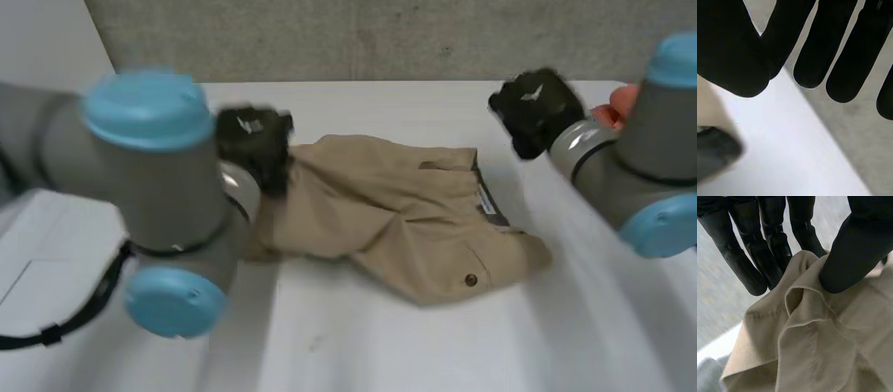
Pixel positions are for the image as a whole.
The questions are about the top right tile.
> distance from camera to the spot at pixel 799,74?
Roughly 14.2cm.
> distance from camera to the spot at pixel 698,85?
Roughly 33.8cm.
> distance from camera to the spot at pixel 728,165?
Roughly 32.6cm.
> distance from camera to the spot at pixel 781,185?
Roughly 36.9cm.
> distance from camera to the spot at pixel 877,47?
Roughly 13.6cm.
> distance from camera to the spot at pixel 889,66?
Roughly 53.6cm.
